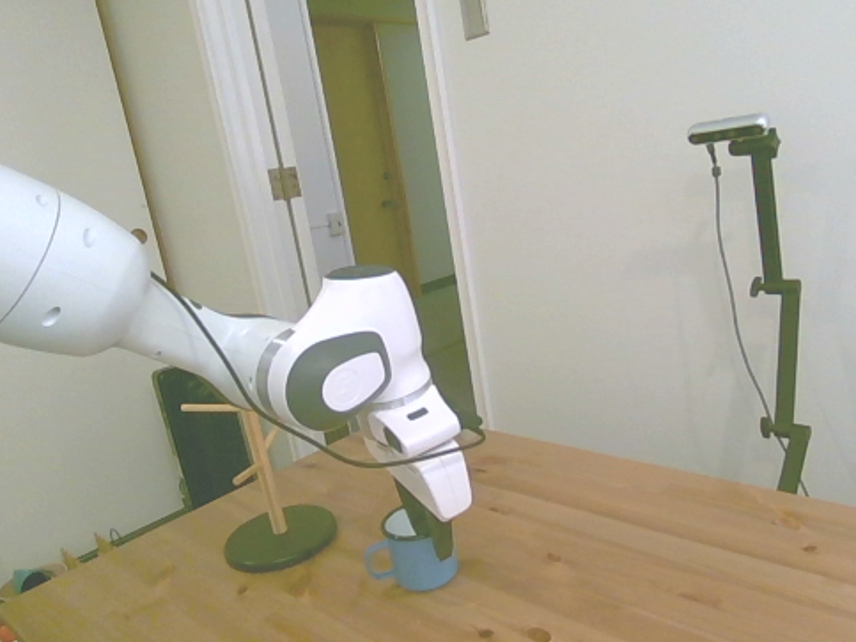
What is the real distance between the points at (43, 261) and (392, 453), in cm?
41.1
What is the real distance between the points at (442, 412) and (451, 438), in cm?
2.9
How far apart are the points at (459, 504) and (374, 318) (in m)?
0.206
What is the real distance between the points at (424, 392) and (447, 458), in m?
0.074
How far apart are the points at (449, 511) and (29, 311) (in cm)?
40.4
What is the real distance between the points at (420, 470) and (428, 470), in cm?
0.7
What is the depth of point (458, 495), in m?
0.703
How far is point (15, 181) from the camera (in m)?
0.439
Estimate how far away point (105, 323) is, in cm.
47.9
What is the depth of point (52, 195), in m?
0.457
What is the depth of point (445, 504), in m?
0.697
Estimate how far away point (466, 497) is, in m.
0.709
